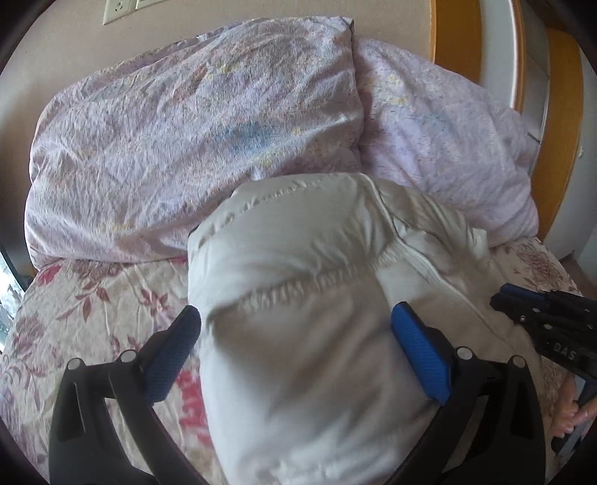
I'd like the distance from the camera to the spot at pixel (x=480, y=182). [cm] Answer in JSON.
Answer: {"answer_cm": 27.7}
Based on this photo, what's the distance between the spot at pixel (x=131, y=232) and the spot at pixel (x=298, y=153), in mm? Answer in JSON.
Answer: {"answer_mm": 220}
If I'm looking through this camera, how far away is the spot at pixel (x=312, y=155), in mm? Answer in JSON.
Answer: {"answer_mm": 241}
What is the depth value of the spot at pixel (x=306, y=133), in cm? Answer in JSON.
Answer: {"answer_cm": 23.9}
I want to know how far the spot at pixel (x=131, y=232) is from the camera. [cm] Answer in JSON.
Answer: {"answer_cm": 22.4}
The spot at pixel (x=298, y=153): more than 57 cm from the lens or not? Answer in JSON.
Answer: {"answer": false}
